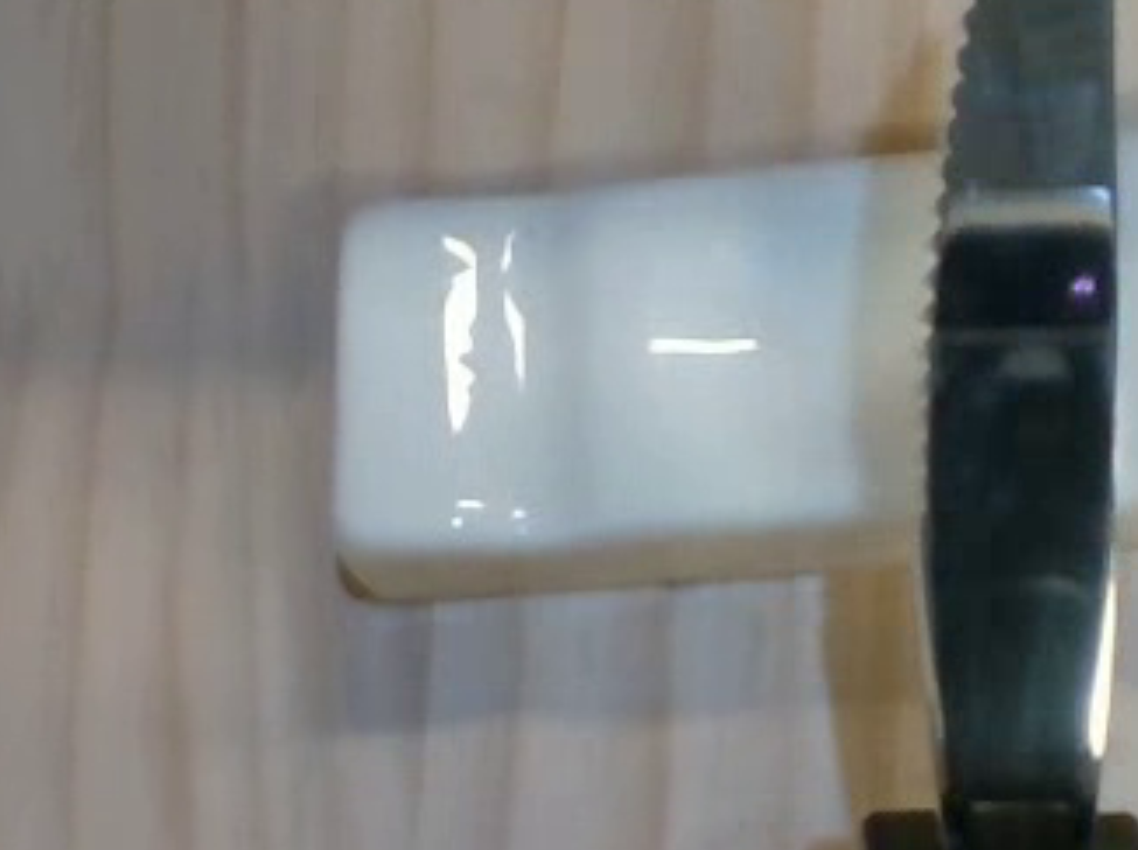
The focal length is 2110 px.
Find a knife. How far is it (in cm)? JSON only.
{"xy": [1020, 596], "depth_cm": 16.9}
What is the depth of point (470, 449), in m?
0.23
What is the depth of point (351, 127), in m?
0.26
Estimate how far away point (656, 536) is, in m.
0.23
